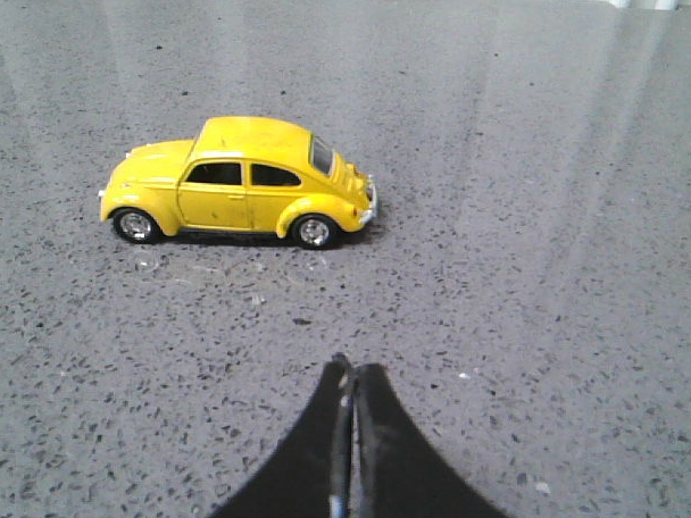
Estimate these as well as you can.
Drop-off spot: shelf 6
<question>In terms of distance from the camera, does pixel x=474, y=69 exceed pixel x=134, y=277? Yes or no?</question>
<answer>Yes</answer>
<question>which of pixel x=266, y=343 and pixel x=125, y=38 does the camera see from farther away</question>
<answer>Pixel x=125, y=38</answer>
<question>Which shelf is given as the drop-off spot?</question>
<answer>Shelf 6</answer>
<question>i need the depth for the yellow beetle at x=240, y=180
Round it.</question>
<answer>21 cm</answer>
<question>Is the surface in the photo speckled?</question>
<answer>Yes, it is covered in small speckles.</answer>
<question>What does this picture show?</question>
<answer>A yellow toy car sits on a speckled gray surface, with the dark tip of a gripper at the bottom edge.</answer>
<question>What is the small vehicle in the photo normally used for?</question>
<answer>Playing with or displaying</answer>
